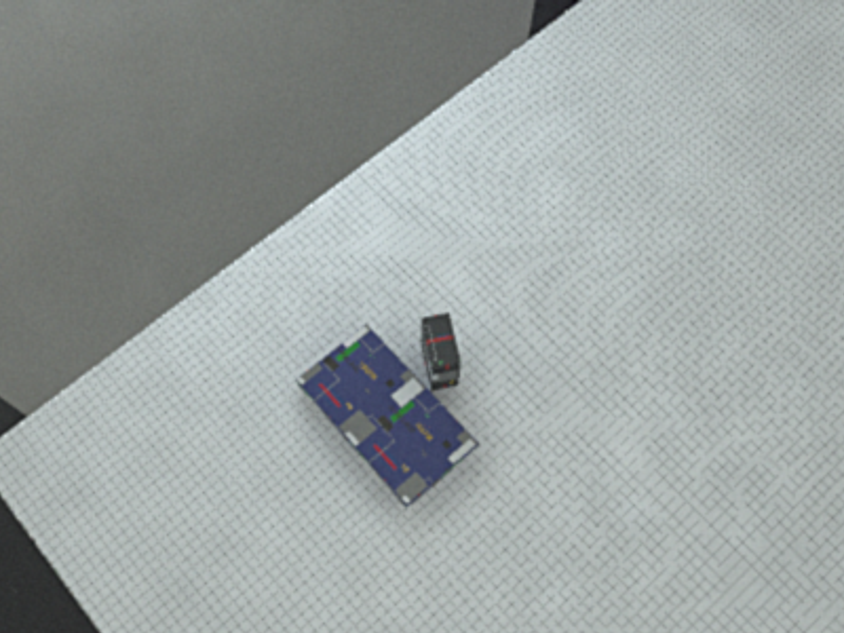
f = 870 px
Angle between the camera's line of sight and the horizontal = 66 degrees
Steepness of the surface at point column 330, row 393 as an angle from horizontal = 1 degree
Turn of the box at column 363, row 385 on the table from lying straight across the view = 48 degrees
